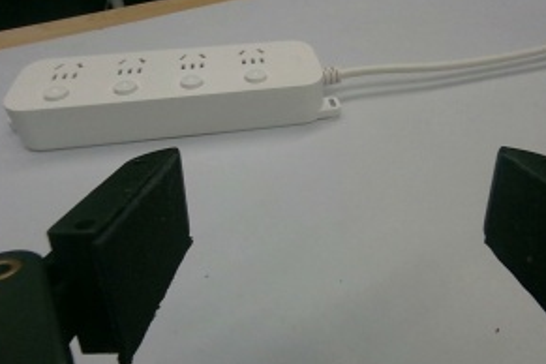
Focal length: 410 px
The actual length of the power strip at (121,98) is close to 0.195 m.
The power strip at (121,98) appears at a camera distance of 0.253 m.
